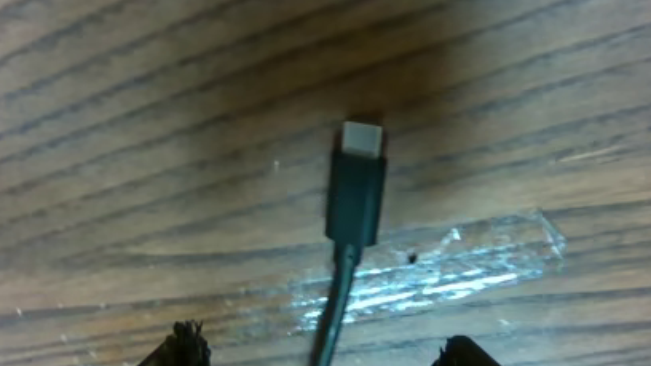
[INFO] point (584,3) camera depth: 10 cm.
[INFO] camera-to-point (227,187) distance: 12 cm.
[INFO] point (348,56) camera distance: 11 cm.
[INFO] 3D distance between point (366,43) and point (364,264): 5 cm.
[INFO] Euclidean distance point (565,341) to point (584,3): 8 cm.
